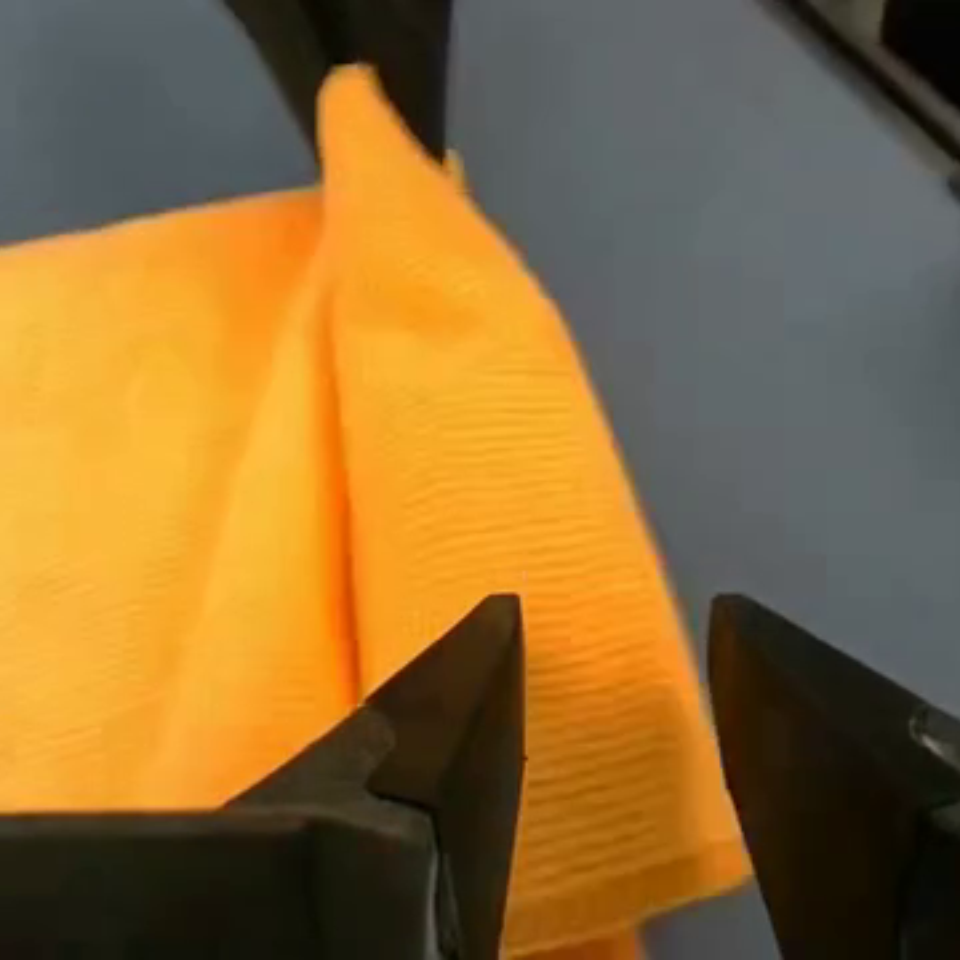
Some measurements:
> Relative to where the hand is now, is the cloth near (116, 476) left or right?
The answer is left.
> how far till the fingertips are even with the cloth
5.9 centimetres from the fingertips.
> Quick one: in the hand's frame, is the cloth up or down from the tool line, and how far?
Shift 0.1 centimetres up to line up.
